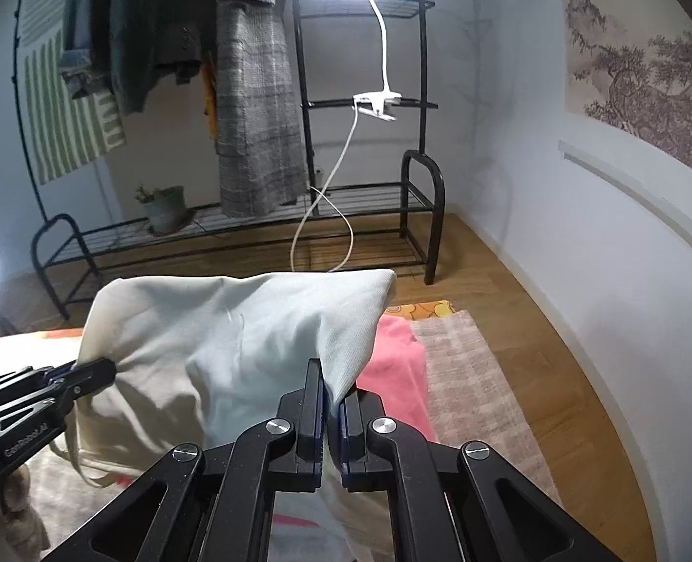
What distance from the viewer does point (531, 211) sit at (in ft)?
2.655

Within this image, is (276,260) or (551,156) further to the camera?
(276,260)

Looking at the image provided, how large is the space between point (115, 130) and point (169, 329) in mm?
853

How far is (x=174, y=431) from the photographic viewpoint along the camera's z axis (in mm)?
144

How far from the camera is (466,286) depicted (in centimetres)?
92.0

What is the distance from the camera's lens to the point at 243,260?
103.6 cm

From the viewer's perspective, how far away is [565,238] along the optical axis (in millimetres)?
665

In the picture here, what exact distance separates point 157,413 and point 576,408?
32.06 inches

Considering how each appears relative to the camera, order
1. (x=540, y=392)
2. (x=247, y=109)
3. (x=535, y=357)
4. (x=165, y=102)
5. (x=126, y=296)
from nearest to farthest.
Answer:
(x=126, y=296), (x=247, y=109), (x=540, y=392), (x=535, y=357), (x=165, y=102)

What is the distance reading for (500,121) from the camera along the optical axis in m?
0.857

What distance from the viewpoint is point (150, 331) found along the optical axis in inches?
6.83

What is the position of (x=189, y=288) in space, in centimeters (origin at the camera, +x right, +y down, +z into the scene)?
(-10.9, 0.5, 19.0)

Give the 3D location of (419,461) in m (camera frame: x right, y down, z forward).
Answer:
(0.019, 0.044, 0.063)

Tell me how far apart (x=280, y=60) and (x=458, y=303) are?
0.802 meters

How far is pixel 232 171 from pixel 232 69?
0.213 metres

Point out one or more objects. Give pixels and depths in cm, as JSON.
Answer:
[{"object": "clip lamp", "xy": [377, 104], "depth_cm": 58.3}, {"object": "pink garment", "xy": [399, 370], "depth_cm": 22.3}]

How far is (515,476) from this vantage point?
0.175ft

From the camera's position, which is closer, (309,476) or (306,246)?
(309,476)
